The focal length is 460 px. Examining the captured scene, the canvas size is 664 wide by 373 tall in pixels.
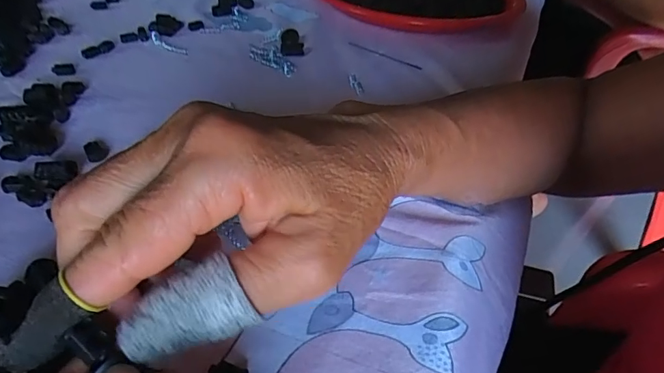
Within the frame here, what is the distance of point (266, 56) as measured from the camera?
0.427 m

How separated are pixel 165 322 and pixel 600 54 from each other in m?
0.652

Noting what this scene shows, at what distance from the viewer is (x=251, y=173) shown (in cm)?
14.1

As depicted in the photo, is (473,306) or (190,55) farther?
(190,55)

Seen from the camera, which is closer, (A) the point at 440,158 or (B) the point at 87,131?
(A) the point at 440,158

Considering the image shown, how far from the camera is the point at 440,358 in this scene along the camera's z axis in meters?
0.203

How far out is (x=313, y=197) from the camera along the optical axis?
15.5cm

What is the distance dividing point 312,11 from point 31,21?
28.1 centimetres

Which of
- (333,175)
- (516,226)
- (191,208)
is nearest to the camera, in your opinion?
(191,208)

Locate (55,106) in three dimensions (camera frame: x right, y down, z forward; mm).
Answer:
(-193, -56, 321)

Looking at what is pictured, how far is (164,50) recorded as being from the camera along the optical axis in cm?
42.0

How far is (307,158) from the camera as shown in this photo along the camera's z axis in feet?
0.520

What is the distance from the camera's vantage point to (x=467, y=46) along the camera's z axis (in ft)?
1.596

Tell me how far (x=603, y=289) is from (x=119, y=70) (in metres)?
0.398

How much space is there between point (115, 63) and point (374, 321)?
31.8cm

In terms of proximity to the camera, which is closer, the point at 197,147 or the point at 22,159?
the point at 197,147

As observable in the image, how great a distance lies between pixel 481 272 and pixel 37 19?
0.457 metres

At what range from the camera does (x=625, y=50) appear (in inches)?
23.83

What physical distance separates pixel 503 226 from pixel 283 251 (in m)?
0.176

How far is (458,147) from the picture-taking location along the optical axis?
0.759 feet

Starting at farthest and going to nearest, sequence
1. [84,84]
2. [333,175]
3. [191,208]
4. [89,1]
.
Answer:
1. [89,1]
2. [84,84]
3. [333,175]
4. [191,208]

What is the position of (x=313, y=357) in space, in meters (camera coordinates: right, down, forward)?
(-0.008, 0.074, 0.199)

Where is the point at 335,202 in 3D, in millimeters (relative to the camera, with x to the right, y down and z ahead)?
(1, 6, 160)
